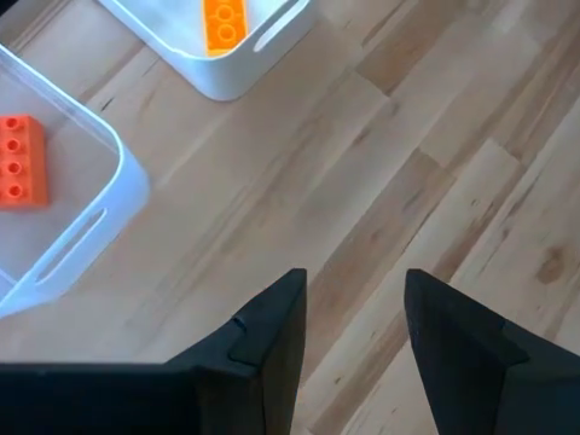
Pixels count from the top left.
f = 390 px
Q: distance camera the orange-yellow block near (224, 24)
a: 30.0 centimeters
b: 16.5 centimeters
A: a
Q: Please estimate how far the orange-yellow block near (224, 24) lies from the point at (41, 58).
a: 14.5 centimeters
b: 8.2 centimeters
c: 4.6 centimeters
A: a
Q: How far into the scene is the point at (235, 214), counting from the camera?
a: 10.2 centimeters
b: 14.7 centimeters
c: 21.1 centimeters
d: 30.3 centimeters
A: d
